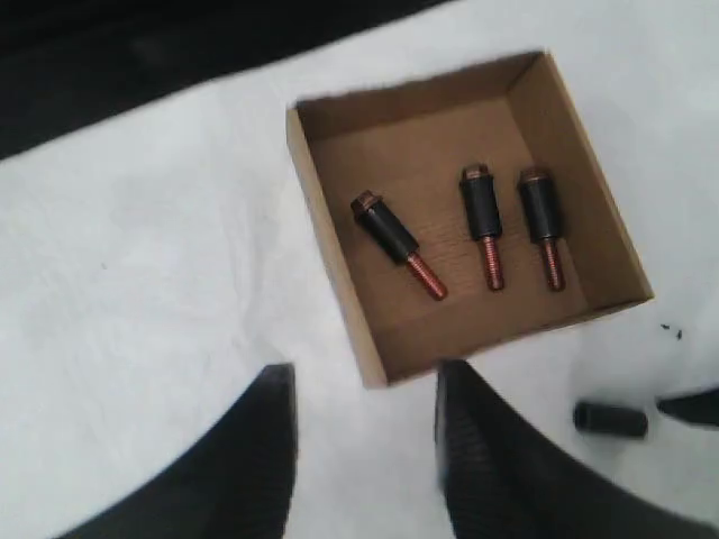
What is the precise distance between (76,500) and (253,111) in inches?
9.12

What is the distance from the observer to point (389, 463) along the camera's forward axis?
0.299m

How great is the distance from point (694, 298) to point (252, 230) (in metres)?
0.277

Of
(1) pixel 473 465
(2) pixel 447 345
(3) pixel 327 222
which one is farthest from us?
(2) pixel 447 345

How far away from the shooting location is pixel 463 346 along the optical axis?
0.322m

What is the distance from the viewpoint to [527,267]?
0.338 m

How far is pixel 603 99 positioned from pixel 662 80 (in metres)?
0.048

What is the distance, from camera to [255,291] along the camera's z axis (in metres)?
0.314

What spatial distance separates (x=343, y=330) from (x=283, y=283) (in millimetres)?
44

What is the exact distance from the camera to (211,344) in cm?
30.3

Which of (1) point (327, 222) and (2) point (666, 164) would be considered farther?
(2) point (666, 164)

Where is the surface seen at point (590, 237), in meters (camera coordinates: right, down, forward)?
(0.132, -0.005, 0.320)

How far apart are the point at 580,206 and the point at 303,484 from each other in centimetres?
21.7

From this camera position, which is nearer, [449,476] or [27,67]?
[449,476]

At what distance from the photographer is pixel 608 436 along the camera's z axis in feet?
1.056

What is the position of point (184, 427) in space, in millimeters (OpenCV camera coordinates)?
(-91, 94, 290)

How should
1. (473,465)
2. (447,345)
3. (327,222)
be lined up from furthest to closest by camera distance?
(447,345), (327,222), (473,465)

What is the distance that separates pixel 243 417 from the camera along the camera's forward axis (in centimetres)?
9.0

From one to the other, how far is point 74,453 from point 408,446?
170 millimetres

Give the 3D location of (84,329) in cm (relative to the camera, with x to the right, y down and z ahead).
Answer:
(-14.6, 4.5, 29.6)

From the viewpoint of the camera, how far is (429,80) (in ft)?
1.069

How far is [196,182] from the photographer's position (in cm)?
32.7

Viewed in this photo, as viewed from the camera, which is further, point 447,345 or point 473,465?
point 447,345
